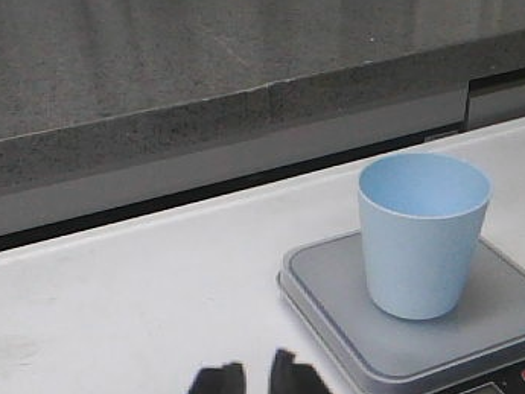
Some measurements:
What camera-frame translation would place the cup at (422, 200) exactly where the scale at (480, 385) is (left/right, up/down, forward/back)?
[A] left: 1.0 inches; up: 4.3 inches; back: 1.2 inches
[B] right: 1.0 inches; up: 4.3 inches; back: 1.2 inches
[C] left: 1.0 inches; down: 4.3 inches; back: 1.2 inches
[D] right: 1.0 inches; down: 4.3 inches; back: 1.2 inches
D
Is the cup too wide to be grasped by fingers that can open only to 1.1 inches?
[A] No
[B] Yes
B
